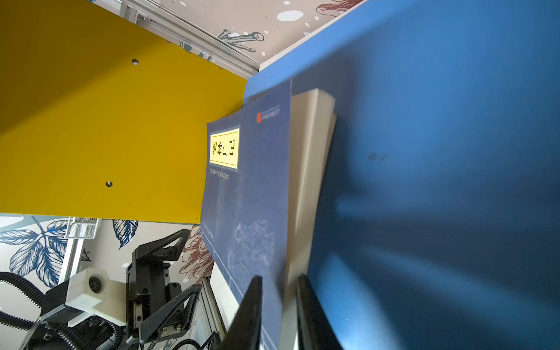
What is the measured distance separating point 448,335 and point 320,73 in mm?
149

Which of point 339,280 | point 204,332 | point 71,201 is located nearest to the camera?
point 339,280

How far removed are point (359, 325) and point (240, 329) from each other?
0.063 metres

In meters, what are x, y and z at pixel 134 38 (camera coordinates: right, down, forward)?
(-0.156, -0.134, 0.212)

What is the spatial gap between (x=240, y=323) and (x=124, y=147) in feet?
0.758

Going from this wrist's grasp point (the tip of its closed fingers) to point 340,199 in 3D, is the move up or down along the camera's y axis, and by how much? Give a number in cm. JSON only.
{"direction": "up", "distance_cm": 3.5}

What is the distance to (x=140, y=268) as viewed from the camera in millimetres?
294

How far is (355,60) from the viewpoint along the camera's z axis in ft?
0.400

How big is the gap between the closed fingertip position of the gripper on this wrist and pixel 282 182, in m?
0.046

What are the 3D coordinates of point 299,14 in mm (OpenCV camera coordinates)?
(43, -309, 413)

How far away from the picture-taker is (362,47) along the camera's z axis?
0.392 feet

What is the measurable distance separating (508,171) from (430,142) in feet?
0.081

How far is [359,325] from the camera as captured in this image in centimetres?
9.4

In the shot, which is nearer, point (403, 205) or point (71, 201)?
point (403, 205)

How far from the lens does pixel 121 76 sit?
21.0 centimetres

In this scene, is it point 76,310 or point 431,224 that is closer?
point 431,224

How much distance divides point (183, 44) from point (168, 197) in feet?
1.721

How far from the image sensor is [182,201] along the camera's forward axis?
0.838 feet

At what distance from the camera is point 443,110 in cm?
8.0

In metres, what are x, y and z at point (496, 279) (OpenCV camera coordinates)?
(0.068, 0.032, 0.062)

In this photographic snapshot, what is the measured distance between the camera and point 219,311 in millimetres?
560

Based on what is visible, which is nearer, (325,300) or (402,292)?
(402,292)

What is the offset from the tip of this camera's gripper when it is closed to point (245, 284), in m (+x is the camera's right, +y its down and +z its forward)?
(-0.020, 0.016, 0.030)

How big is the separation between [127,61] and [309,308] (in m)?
0.273

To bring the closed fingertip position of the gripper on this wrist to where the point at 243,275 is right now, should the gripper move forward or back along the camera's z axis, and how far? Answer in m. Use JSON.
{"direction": "forward", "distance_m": 0.033}

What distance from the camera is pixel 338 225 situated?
0.374ft

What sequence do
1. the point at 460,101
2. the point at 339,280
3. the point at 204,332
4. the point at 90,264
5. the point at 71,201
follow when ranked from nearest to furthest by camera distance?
the point at 460,101 → the point at 339,280 → the point at 71,201 → the point at 90,264 → the point at 204,332
